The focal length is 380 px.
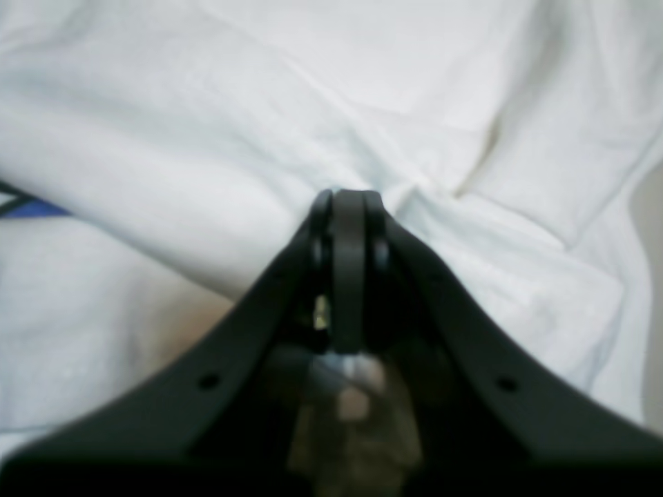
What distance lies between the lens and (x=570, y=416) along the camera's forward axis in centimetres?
5.0

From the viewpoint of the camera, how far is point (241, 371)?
0.204 ft

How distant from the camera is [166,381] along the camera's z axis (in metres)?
0.06

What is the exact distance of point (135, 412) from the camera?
0.178ft

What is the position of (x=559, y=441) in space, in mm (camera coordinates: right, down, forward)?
(29, 25, 46)

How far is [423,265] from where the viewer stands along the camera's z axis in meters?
0.09

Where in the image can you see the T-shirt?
[190, 104]

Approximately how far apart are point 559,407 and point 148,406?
59mm

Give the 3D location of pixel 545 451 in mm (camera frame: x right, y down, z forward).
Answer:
(26, 25, 45)

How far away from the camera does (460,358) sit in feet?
0.20

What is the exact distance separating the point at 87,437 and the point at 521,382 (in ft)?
0.20

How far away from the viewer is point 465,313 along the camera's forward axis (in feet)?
0.23

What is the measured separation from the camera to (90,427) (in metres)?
0.05
